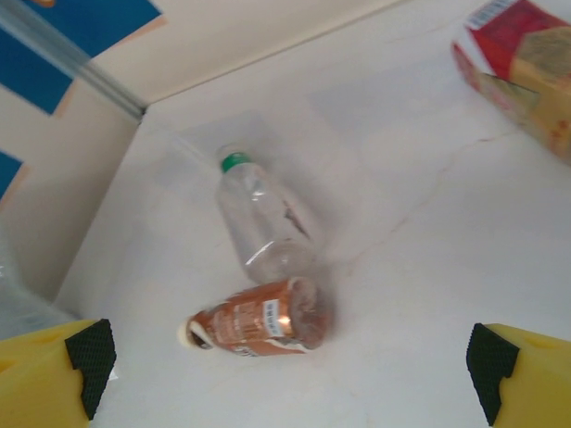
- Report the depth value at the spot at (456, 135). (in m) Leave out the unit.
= 0.324
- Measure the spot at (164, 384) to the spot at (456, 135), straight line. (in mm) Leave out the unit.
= 385
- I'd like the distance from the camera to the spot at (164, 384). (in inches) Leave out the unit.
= 15.3
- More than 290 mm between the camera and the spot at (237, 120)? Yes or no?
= Yes
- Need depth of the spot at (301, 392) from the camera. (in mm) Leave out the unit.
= 297
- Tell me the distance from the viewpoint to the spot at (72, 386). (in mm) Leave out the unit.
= 79
